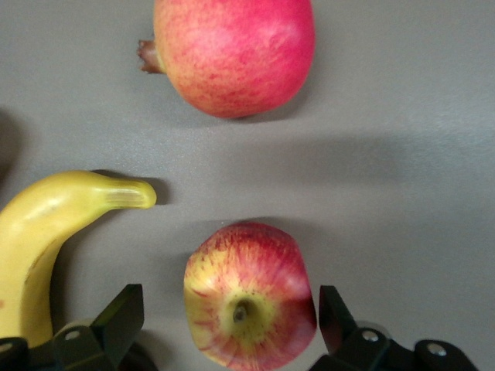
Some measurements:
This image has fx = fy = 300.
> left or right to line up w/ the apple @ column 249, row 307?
right
